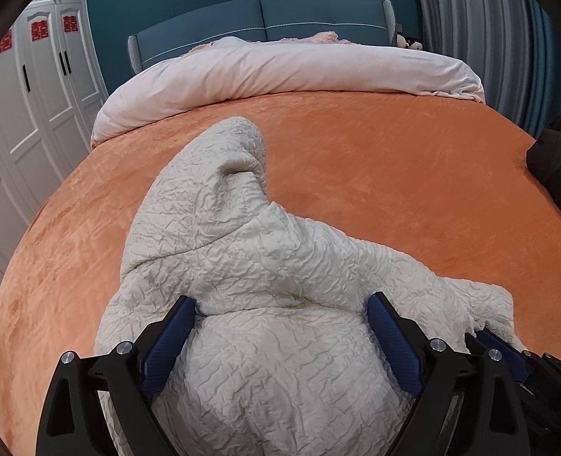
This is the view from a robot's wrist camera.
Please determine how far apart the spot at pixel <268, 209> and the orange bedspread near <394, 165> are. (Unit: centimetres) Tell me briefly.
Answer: Around 24.6 cm, point to point.
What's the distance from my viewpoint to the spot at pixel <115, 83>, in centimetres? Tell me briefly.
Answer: I'd estimate 127.6 cm.
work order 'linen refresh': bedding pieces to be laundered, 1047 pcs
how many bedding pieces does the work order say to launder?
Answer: 1047 pcs
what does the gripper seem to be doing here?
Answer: handling a bunched-up off-white fabric item on a bed
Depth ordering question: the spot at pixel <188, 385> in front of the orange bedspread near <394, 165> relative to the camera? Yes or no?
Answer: yes
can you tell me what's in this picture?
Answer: a robot gripper with dark blue-tipped fingers is at a bunched-up, quilted off-white fabric item on a bed with an orange cover, with a rolled pale pink quilt or blanket, a blue-green headboard and white cabinet doors behind it.
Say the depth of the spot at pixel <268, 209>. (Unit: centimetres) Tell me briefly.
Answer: Somewhere near 11.0 cm.
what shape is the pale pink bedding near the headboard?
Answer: a long, puffy roll
